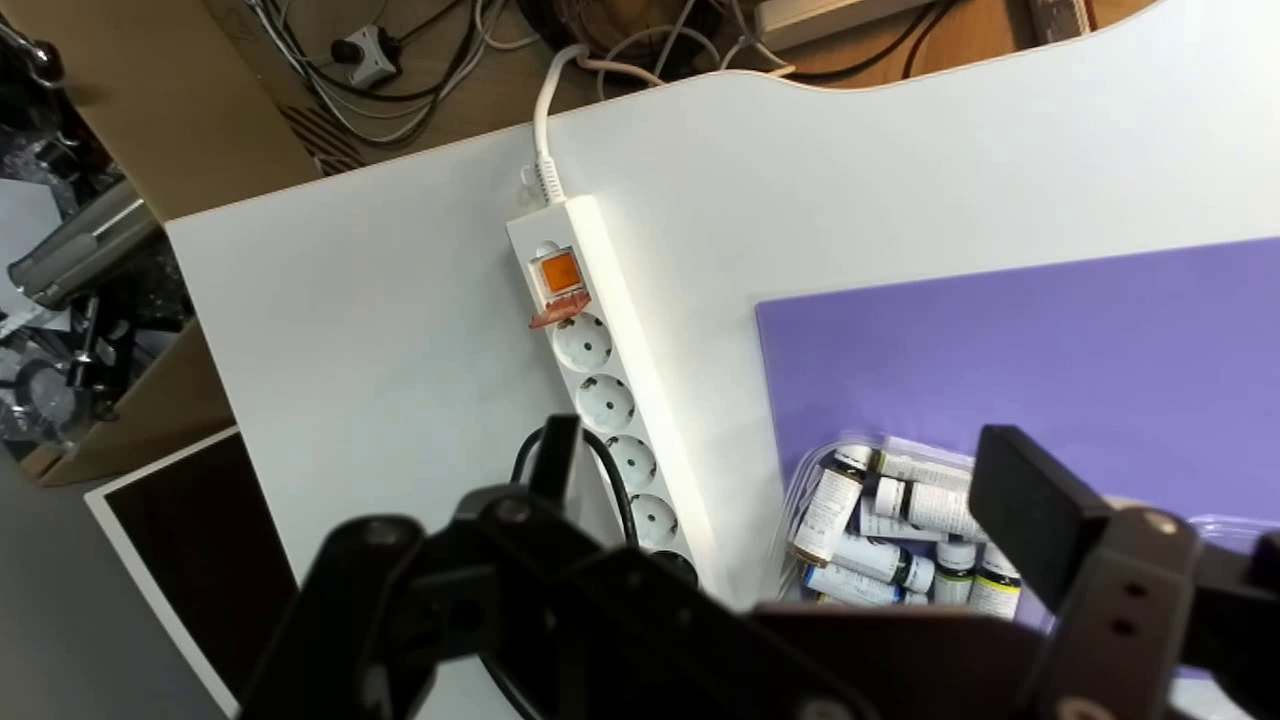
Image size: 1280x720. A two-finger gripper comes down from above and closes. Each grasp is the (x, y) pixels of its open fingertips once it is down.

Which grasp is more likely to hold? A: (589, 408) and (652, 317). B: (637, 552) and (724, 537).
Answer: A

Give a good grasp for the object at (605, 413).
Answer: [[568, 406], [671, 391]]

